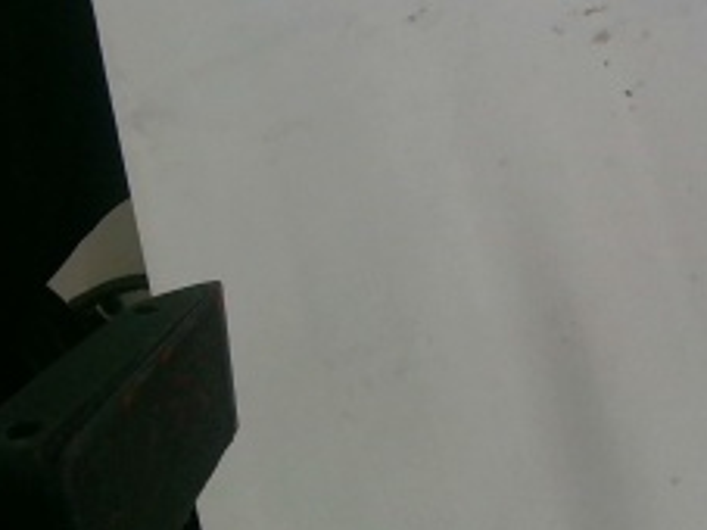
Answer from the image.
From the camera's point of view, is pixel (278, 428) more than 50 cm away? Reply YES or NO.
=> NO
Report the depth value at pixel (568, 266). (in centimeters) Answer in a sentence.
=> It's about 22.6 cm away.
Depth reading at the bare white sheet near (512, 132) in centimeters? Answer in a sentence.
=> The depth is 23.6 cm.
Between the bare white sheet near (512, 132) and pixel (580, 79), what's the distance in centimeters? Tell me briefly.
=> Roughly 3.1 cm in a straight line.
